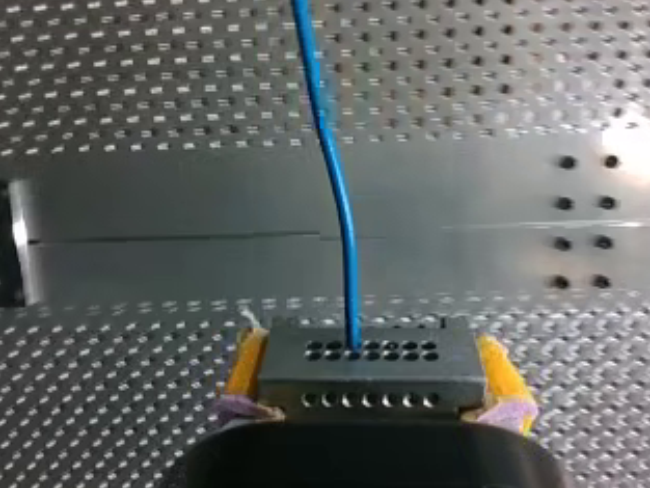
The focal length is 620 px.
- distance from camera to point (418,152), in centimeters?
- 45.7 centimeters
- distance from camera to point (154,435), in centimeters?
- 52.5 centimeters
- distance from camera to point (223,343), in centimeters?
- 50.3 centimeters
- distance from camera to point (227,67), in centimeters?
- 46.0 centimeters
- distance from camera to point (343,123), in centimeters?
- 46.0 centimeters
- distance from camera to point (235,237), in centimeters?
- 48.6 centimeters
